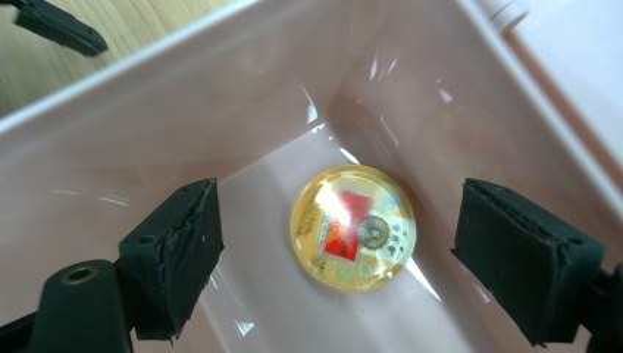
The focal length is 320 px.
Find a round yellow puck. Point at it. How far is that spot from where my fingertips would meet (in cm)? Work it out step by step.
Where the fingertips would meet: pixel (336, 194), depth ≈ 11.2 cm
Round yellow puck: pixel (353, 221), depth ≈ 18.5 cm
Ahead = object depth - fingertip depth = 18.5 - 11.2 = 7.3 cm
Right of the fingertips ≈ 1.6 cm
Down from the fingertips ≈ 2.0 cm
Straight-line distance = √(ahead² + right² + down²) = √(7.3² + 1.6² + 2.0²) = 7.7 cm
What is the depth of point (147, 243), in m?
0.06
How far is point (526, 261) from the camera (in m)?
0.07
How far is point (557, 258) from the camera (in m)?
0.06
